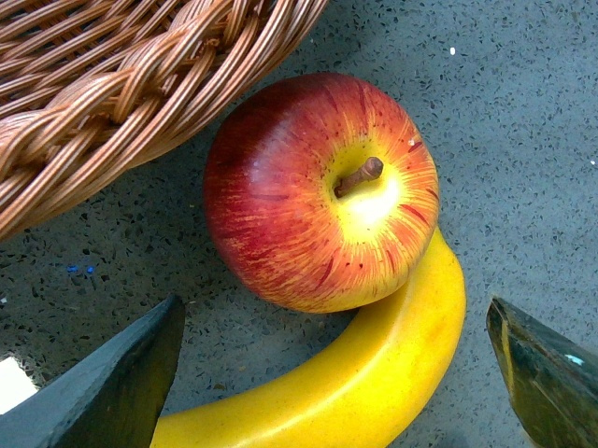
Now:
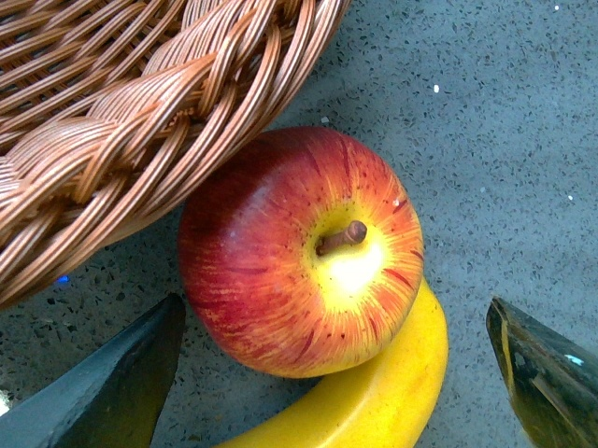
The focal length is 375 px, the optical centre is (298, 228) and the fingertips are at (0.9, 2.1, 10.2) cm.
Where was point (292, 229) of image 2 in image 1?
[311, 160]
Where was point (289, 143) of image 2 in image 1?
[307, 83]
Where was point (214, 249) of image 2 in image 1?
[238, 179]
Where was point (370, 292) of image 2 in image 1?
[387, 226]
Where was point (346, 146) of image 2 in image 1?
[362, 87]
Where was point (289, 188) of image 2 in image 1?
[308, 121]
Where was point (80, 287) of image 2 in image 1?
[112, 238]
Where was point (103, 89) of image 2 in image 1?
[131, 46]
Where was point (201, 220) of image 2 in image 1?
[226, 154]
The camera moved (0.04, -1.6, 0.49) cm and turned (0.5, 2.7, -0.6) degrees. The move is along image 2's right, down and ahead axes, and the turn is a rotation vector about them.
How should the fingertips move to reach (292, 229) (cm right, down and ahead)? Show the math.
In image 1: (311, 160)
Lens distortion: small
Without the rotation = (311, 160) rotated by (-0.5, -2.7, 0.6) degrees = (294, 163)
Shift in y = 163 - 229 = -66 px
Pixels from centre = 163 - 228 = -65 px
Depth = (focal length · move down - pixels from centre · move ahead) / shift = (375 · (-1.6) - (-65) · 0.49) / (-66) = (-600 - (-31.85)) / (-66) = -568.15 / (-66) = 8.6 cm
Right of the camera = (x - centre x) · depth / focal length = (292 - 298) · 8.6 / 375 = -0.1 cm
Down from the camera = (y - centre y) · depth / focal length = (229 - 228) · 8.6 / 375 = 0.0 cm
From the fingertips = (right, down, depth) - fingertips = (-0.1, 0.0, 8.6) - (0.9, 2.1, 10.2) = (-1.0, -2.1, -1.6) cm
Between the fingers? no
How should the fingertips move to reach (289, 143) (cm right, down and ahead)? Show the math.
In image 1: (307, 83)
Lens distortion: small
Without the rotation = (307, 83) rotated by (-0.5, -2.7, 0.6) degrees = (291, 87)
Shift in y = 87 - 143 = -56 px
Pixels from centre = 87 - 228 = -141 px
Depth = (focal length · move down - pixels from centre · move ahead) / shift = (375 · (-1.6) - (-141) · 0.49) / (-56) = (-600 - (-69.09)) / (-56) = -530.91 / (-56) = 9.5 cm
Right of the camera = (x - centre x) · depth / focal length = (289 - 298) · 9.5 / 375 = -0.2 cm
Down from the camera = (y - centre y) · depth / focal length = (143 - 228) · 9.5 / 375 = -2.2 cm
From the fingertips = (right, down, depth) - fingertips = (-0.2, -2.2, 9.5) - (0.9, 2.1, 10.2) = (-1.1, -4.3, -0.7) cm
Between the fingers? no
